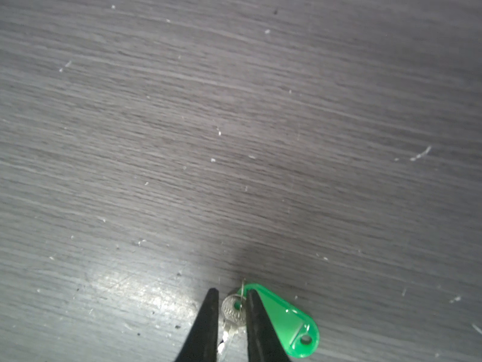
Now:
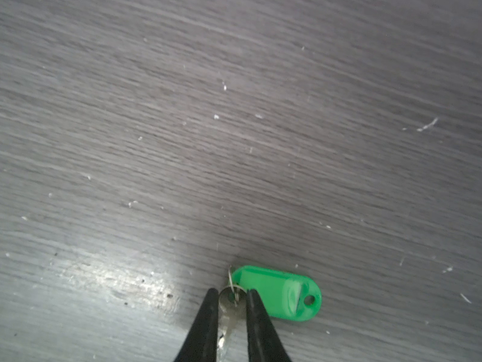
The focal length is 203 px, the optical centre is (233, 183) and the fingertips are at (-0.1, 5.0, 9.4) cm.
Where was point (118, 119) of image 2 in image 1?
[127, 167]
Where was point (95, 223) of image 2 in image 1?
[110, 260]
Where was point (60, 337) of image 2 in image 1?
out of view
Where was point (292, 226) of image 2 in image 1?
[290, 259]
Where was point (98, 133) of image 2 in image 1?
[111, 181]
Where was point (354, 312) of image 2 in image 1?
[358, 344]
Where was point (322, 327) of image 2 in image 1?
[325, 358]
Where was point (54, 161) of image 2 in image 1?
[75, 207]
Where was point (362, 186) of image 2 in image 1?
[357, 217]
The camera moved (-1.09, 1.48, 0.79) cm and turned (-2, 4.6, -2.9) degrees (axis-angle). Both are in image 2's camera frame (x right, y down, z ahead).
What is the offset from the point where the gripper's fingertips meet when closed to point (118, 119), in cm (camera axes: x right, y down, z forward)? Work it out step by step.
In image 1: (127, 167)
Lens distortion: small
Corrected for the turn = (127, 167) rotated by (2, -4.6, 2.9) degrees = (106, 153)
Shift in y = 153 − 119 = 34 px
Pixels from centre = 153 − 183 = -30 px
Depth = (focal length × move down − pixels from centre × move ahead) / shift = (203 × 1.48 − (-30) × 0.79) / 34 = (300.44 − (-23.7)) / 34 = 324.14 / 34 = 9.5 cm
Right of the camera ≈ -5.3 cm
Down from the camera ≈ -2.8 cm
Offset = (right, down, depth) − fingertips = (-5.3, -2.8, 9.5) − (-0.1, 5.0, 9.4) = (-5.2, -7.8, 0.1) cm
If I closed now, would that point be between the fingertips? no
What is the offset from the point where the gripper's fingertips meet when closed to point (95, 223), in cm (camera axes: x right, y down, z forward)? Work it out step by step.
In image 1: (110, 260)
Lens distortion: small, but non-square pixels can throw off triangulation
Depth by eye ≈ 10.4 cm
Right of the camera ≈ -7.0 cm
Down from the camera ≈ 1.9 cm
Offset = (right, down, depth) − fingertips = (-7.0, 1.9, 10.4) − (-0.1, 5.0, 9.4) = (-6.9, -3.1, 1.0) cm
If I closed now, would that point be between the fingertips? no
